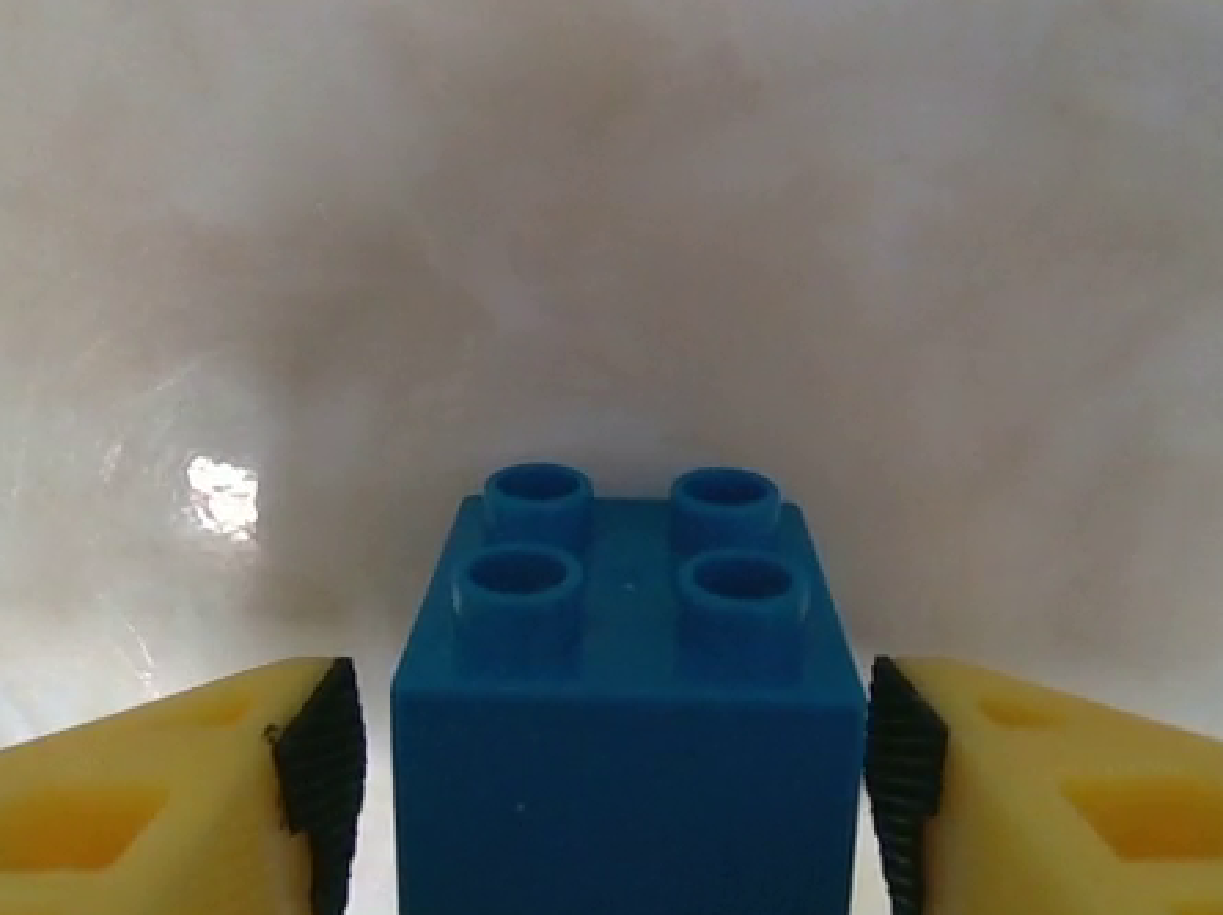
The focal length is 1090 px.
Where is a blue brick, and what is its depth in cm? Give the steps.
Position in the image: (630, 702)
Edge pixels: (394, 707), (864, 707)
Span in the image = 864 - 394 = 470 px
True span ≈ 3.0 cm
Distance from the camera = focal length × true span / span in the image = 1090 × 3.0 / 470 = 7.0 cm
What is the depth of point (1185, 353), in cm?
9.7
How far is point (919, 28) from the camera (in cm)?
9.1
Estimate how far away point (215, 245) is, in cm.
9.6
